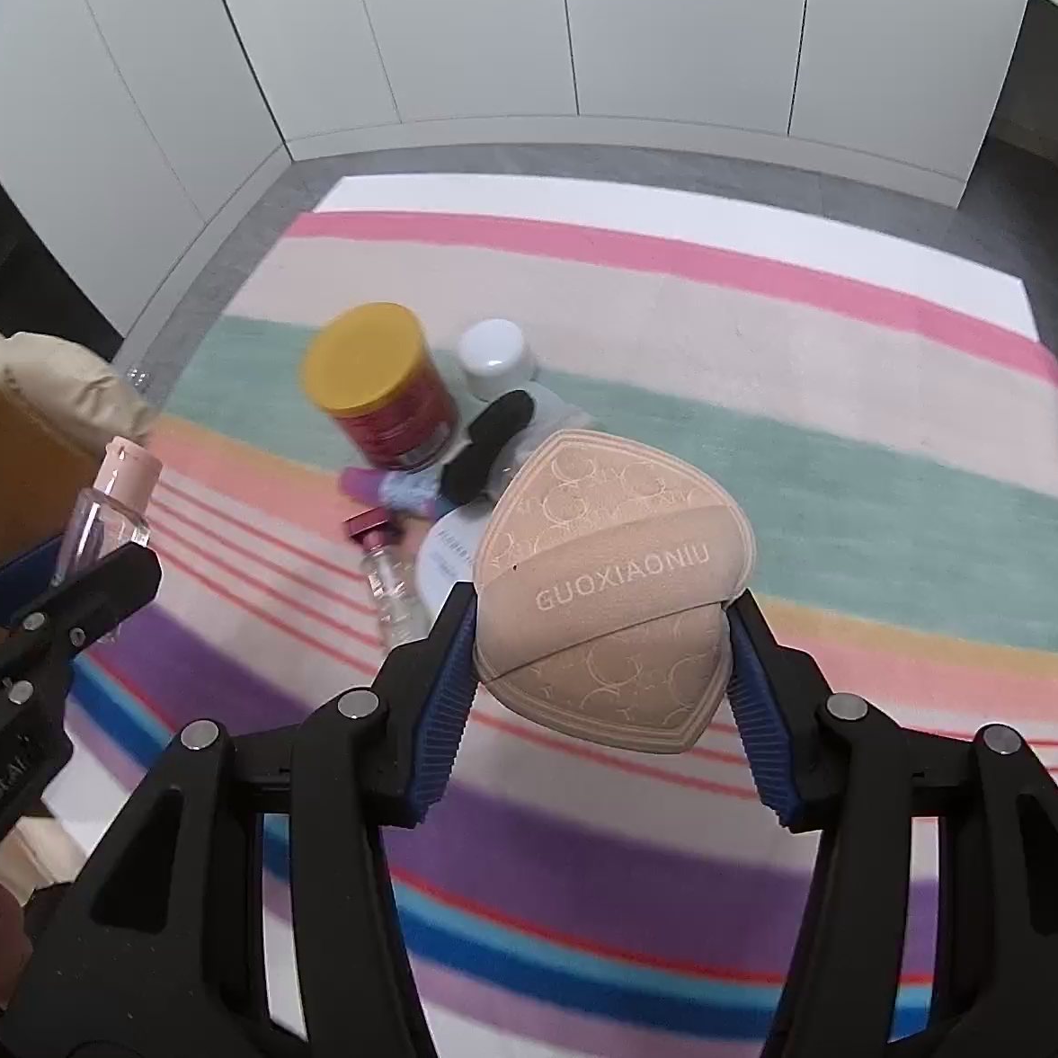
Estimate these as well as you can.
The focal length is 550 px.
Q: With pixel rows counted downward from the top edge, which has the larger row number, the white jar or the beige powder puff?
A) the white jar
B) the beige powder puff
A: B
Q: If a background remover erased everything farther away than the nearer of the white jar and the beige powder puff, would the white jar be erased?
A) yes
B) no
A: A
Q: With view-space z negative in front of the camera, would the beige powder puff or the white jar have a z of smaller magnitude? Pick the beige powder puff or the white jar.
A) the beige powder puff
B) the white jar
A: A
